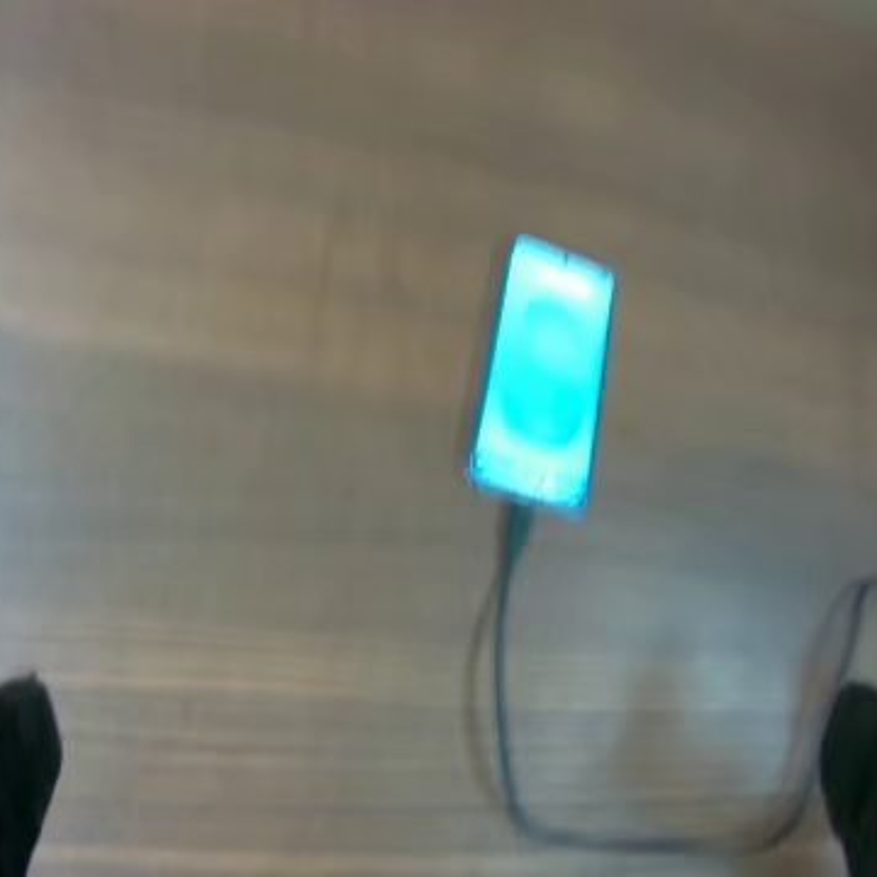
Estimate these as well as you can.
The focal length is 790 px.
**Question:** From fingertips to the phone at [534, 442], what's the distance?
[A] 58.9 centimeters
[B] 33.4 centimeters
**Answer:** B

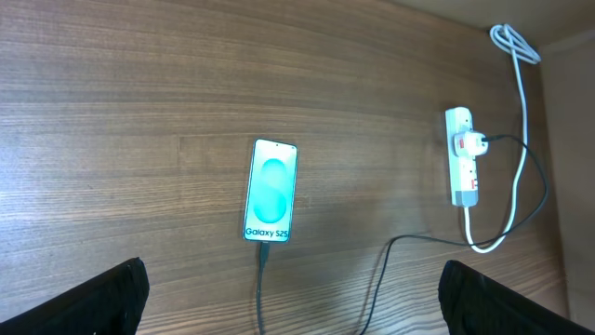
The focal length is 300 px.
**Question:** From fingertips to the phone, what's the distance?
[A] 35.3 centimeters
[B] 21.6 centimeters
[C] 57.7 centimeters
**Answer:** A

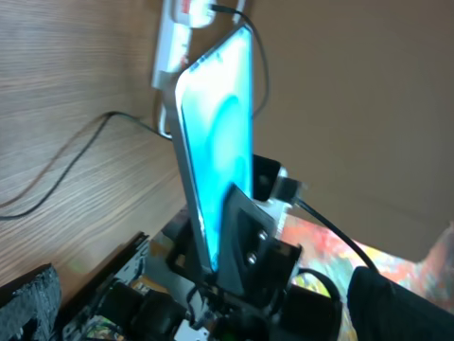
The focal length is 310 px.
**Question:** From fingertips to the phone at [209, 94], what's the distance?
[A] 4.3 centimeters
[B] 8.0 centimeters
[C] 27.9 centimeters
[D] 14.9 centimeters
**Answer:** B

